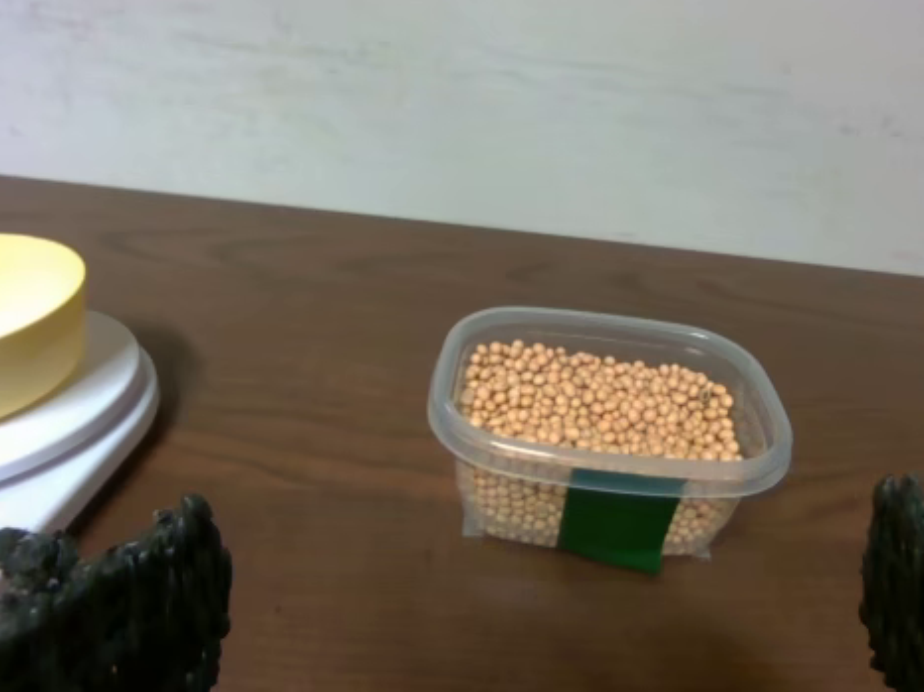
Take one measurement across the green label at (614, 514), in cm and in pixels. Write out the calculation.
Real size ≈ 4.5 cm
Opposite edges: (567, 504), (669, 527)
Size in pixels = sqrt((669 - 567)^2 + (527 - 504)^2) = 105 px
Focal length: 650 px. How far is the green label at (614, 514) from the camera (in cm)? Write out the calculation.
Distance from the camera = focal length * real size / size in pixels = 650 * 4.5 / 105 = 27.9 cm
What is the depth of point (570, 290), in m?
0.52
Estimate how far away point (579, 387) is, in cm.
31.6
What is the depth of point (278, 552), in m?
0.28
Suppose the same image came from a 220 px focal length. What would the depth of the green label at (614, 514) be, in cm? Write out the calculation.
Distance from the camera = focal length * real size / size in pixels = 220 * 4.5 / 105 = 9.4 cm
